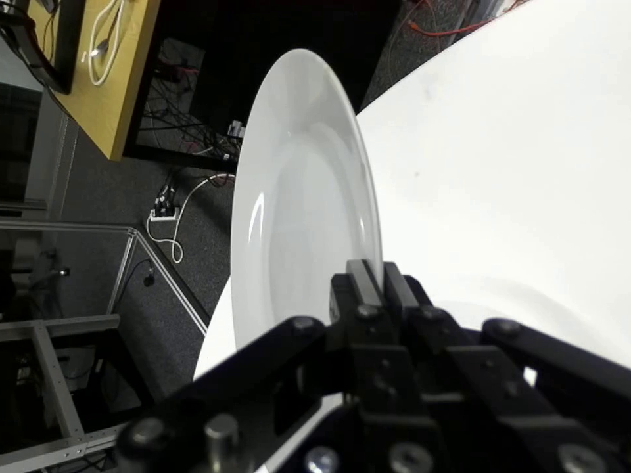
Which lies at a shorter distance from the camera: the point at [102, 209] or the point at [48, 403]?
The point at [48, 403].
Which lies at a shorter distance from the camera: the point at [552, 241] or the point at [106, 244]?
The point at [552, 241].
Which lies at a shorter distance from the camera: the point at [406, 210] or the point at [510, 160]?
The point at [510, 160].
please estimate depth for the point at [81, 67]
About 103.2 cm.
